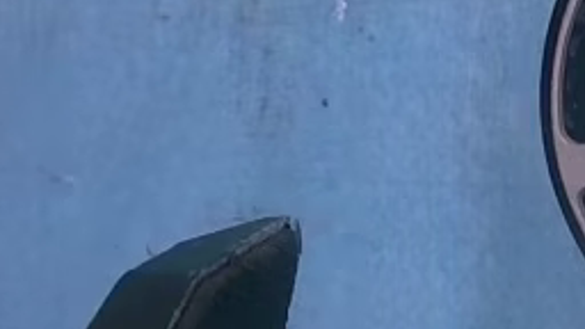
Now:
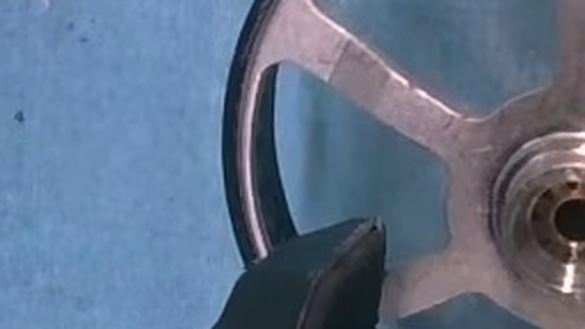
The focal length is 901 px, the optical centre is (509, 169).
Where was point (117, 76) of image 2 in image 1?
[397, 64]
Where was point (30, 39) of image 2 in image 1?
[332, 43]
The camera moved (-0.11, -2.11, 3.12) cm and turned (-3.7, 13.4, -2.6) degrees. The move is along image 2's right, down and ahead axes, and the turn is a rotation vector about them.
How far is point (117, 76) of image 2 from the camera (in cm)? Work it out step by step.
In image 1: (397, 64)
Lens distortion: small
Corrected for the turn = (397, 64) rotated by (3.7, -13.4, 2.6) degrees = (177, -14)
Disparity in y = -14 − 76 = -90 px
Pixels from centre = -14 − 169 = -183 px
Depth = (focal length × move down − pixels from centre × move ahead) / disparity = (901 × (-2.11) − (-183) × 3.12) / (-90) = (-1901.11 − (-570.96)) / (-90) = -1330.15 / (-90) = 14.8 cm
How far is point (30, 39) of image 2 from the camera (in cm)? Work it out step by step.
In image 1: (332, 43)
Lens distortion: too large to triangulate
Depth ≈ 15.1 cm
